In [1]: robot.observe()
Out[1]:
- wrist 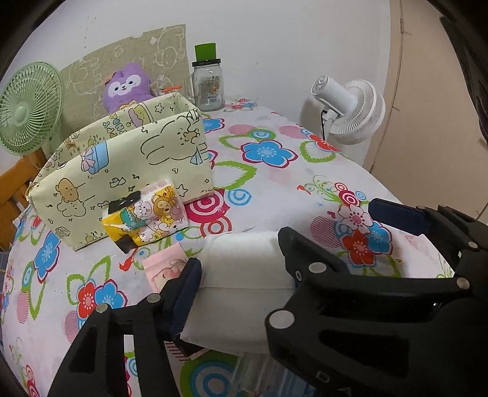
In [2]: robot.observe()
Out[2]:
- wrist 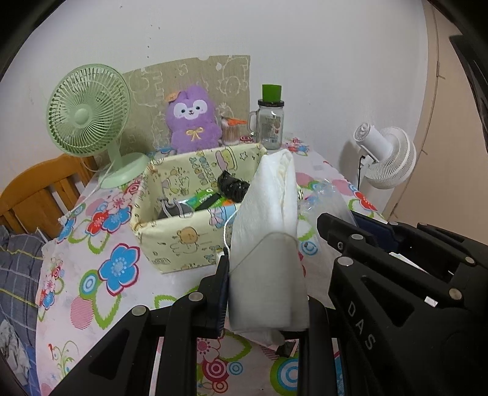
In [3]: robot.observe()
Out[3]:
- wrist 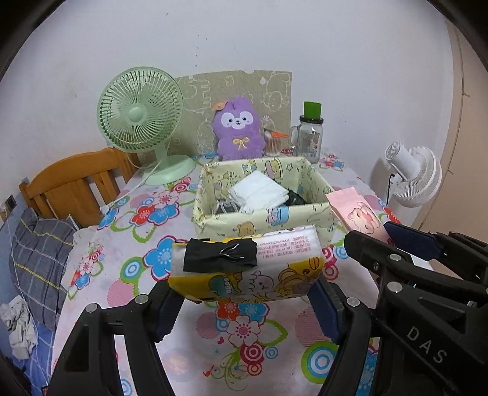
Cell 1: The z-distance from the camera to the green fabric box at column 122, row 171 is 5.1 inches.
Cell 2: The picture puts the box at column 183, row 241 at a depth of 7.3 inches.
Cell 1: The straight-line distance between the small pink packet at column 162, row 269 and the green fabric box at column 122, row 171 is 3.5 inches.
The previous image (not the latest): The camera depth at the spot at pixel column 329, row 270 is 9.3 inches.
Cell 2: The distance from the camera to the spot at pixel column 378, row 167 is 23.5 inches.
